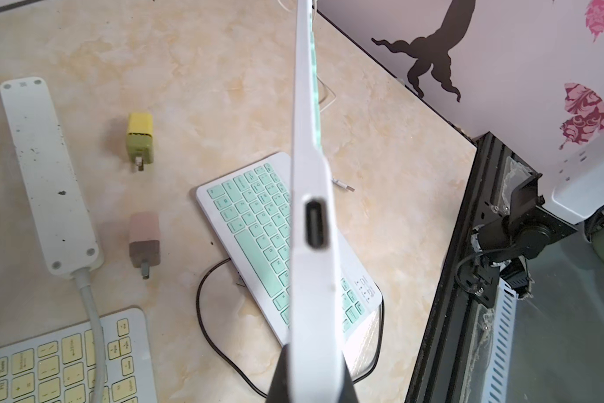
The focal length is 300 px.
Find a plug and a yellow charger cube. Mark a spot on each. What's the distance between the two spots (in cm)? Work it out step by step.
Plug: pixel (145, 234), depth ~ 29.9 cm
Yellow charger cube: pixel (139, 132), depth ~ 34.4 cm
Difference across the image ~ 10.8 cm
Depth difference = 34.4 - 29.9 = 4.5 cm
Total distance = sqrt(difference across the image**2 + depth difference**2) = sqrt(10.8**2 + 4.5**2) = 11.7 cm
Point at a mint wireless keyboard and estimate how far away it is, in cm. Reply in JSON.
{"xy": [245, 202], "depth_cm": 39.3}
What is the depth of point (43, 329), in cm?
27.2
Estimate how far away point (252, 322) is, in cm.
33.9
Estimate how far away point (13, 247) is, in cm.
28.9
